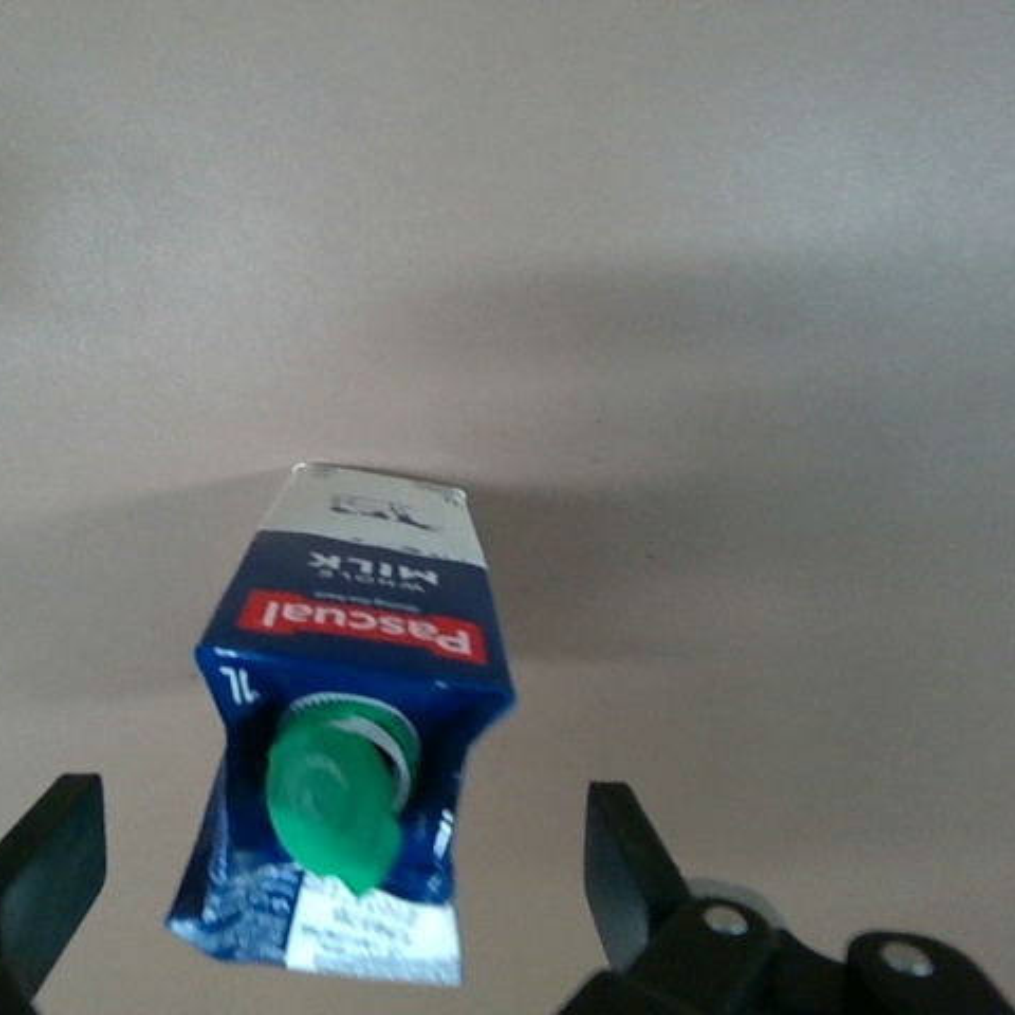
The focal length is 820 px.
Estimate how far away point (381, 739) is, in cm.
17.1
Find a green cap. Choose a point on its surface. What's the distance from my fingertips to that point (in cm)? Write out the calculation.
Where the fingertips would meet: pixel (346, 826), depth ≈ 16.4 cm
Green cap: pixel (345, 751), depth ≈ 16.4 cm
Forward = object depth - fingertip depth = 16.4 - 16.4 = 0.0 cm
Right of the fingertips ≈ 0.0 cm
Down from the fingertips ≈ -1.5 cm
Straight-line distance = √(forward² + right² + down²) = √(0.0² + 0.0² + (-1.5)²) = 1.5 cm
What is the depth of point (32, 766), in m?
0.398
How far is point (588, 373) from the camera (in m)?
0.345
